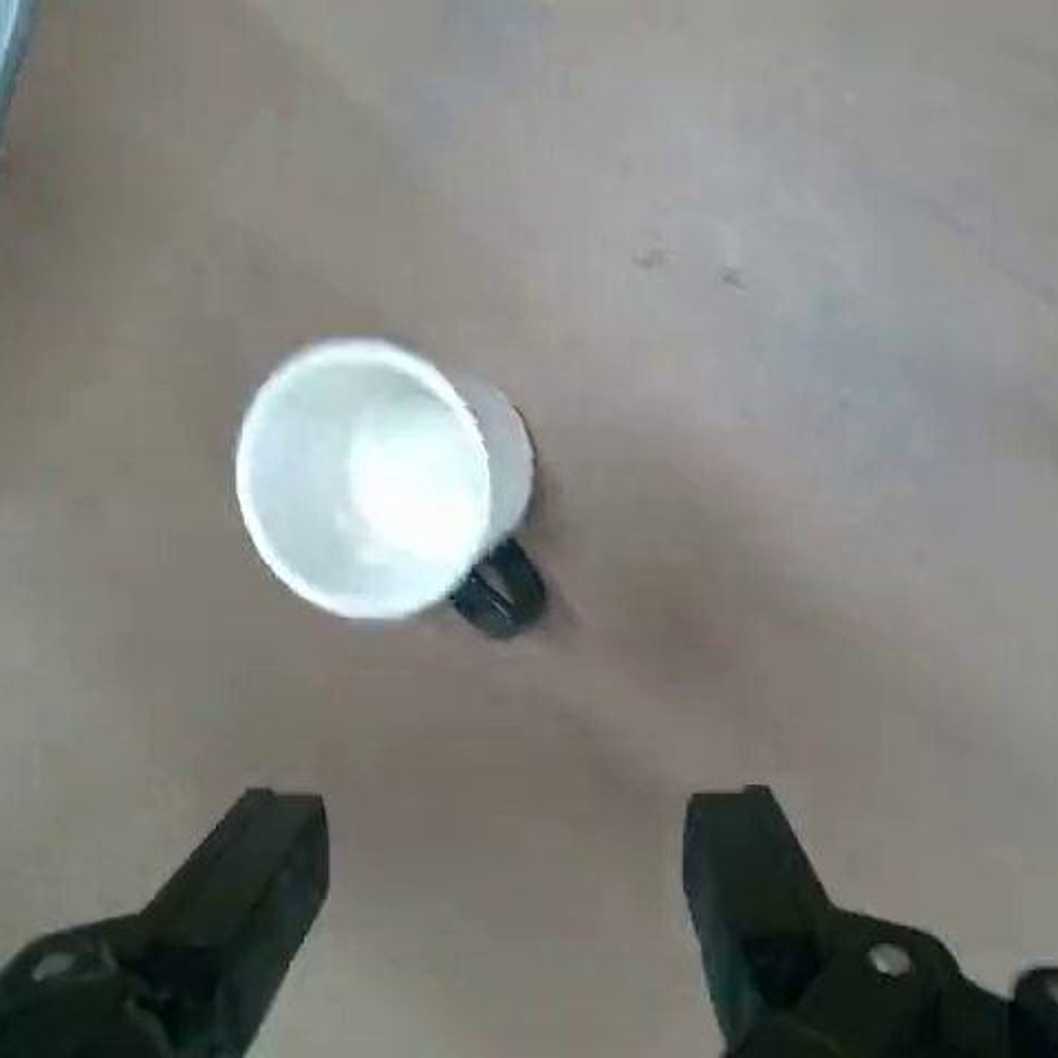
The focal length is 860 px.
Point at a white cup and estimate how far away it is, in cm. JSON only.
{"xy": [386, 472], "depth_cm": 36.7}
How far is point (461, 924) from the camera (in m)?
0.415
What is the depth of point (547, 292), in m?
0.359
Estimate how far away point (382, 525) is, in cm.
36.3
